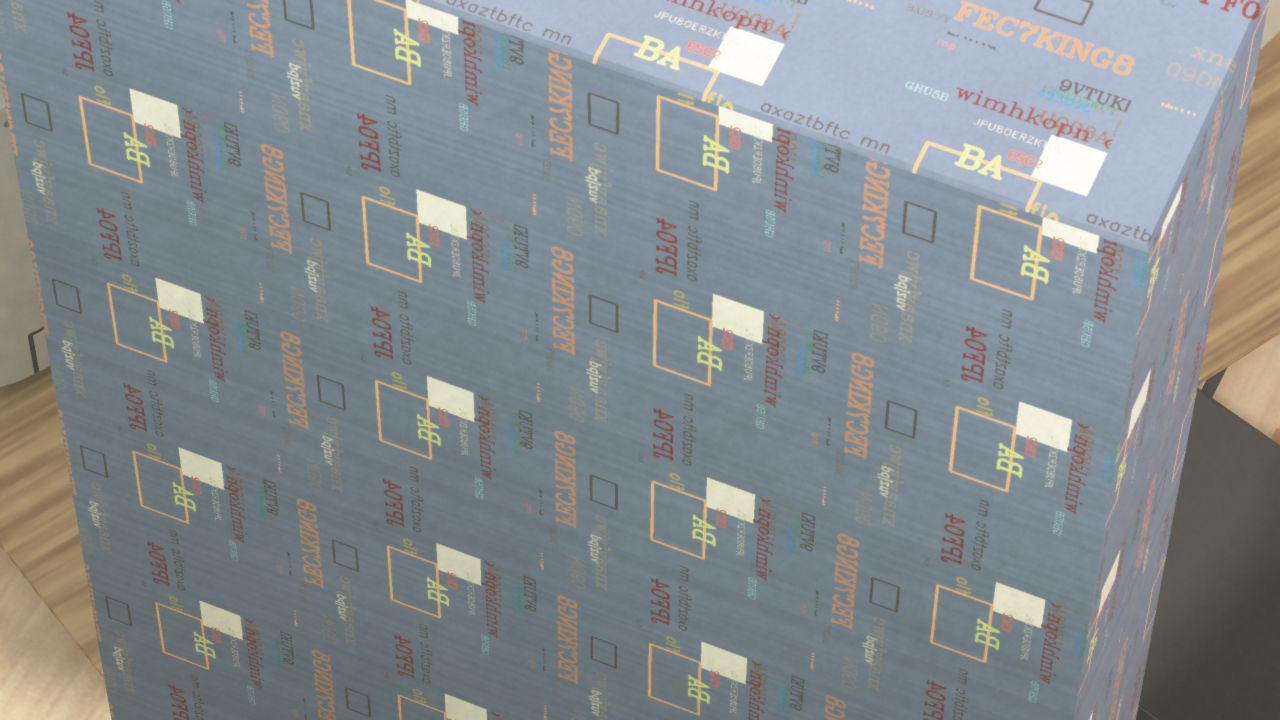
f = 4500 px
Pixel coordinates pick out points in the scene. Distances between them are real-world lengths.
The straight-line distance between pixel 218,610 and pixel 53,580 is 0.11 metres.
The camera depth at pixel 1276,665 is 0.92 metres.
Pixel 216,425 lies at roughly 0.79 metres from the camera.
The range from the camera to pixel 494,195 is 0.70 metres.
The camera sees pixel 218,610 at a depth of 0.84 metres.
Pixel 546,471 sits 0.75 metres from the camera.
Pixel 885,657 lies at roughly 0.75 metres from the camera.
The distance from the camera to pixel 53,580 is 0.94 metres.
